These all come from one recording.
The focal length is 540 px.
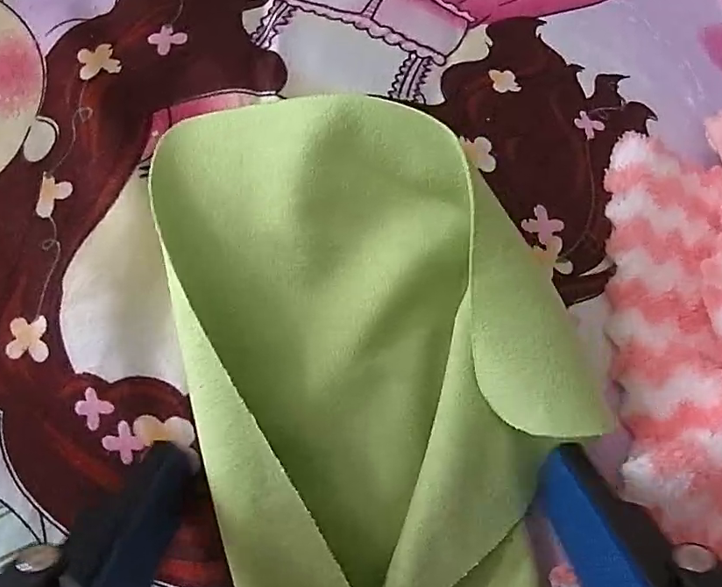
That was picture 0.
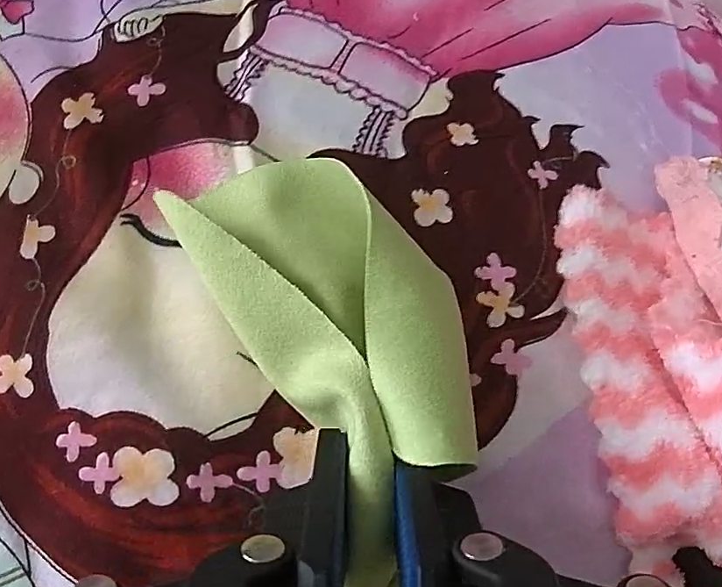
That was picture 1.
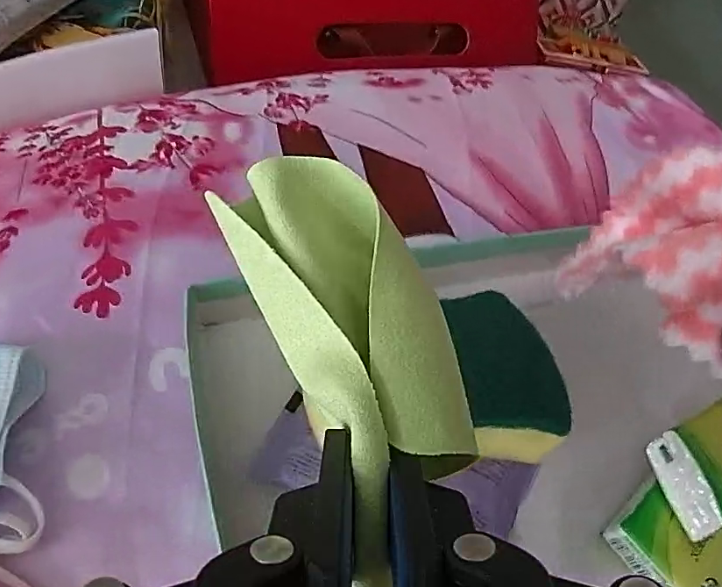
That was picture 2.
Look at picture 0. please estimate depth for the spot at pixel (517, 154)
Maybe 14.3 centimeters.

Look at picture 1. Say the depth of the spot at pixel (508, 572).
Around 6.9 centimeters.

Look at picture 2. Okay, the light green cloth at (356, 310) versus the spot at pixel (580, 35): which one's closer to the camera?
That would be the light green cloth at (356, 310).

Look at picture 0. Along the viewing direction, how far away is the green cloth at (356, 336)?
Somewhere near 11.8 centimeters.

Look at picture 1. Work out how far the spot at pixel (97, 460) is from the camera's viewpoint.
About 11.6 centimeters.

